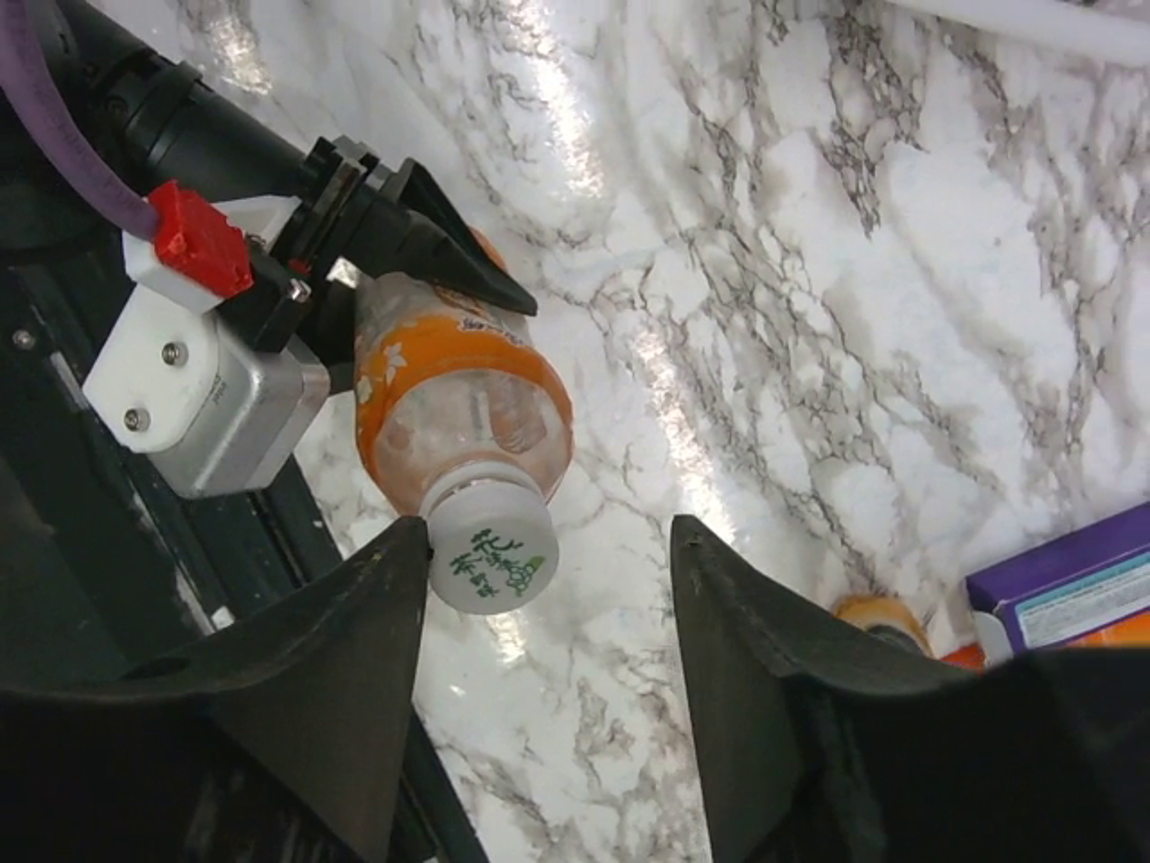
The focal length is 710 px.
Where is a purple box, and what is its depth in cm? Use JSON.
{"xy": [1068, 588], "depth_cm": 44.5}
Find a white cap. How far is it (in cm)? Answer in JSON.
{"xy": [493, 531], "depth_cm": 15.9}
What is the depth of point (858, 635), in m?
0.082
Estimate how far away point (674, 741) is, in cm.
50.2
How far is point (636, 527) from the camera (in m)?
0.460
